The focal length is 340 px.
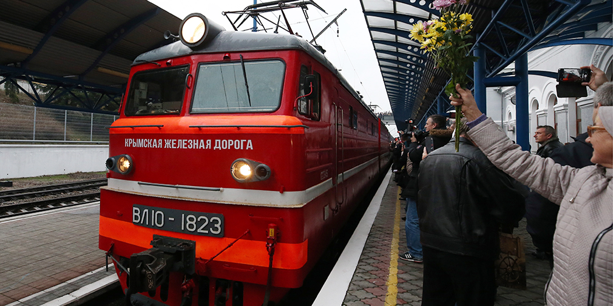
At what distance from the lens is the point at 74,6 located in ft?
31.0

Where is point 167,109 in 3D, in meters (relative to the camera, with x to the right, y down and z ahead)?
(-1.50, -0.47, 3.63)

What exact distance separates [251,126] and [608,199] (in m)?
2.41

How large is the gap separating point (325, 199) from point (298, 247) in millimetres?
1081

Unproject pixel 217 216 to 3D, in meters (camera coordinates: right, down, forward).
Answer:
(-0.82, 0.59, 3.11)

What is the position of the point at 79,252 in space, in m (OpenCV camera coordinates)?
(-3.49, 1.54, 5.15)

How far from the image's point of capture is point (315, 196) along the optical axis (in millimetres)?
3492

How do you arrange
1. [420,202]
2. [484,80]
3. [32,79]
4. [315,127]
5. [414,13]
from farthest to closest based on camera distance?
1. [32,79]
2. [414,13]
3. [484,80]
4. [315,127]
5. [420,202]

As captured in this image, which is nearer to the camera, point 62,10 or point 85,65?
point 62,10

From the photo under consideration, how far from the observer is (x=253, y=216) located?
3008 mm

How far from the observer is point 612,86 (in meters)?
1.59

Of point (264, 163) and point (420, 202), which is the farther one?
point (264, 163)

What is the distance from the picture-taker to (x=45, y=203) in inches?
339

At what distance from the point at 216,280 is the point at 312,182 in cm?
132

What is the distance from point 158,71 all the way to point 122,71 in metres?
12.4

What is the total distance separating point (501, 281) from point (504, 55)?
9.09 metres

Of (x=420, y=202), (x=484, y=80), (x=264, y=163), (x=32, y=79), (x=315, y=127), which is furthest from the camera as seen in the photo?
(x=32, y=79)

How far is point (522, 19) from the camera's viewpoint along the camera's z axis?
8.38m

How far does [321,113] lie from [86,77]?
14.1m

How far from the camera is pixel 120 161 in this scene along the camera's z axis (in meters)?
3.55

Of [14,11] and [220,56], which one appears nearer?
[220,56]

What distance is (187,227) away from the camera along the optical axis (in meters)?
3.17

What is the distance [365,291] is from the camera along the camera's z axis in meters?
3.40
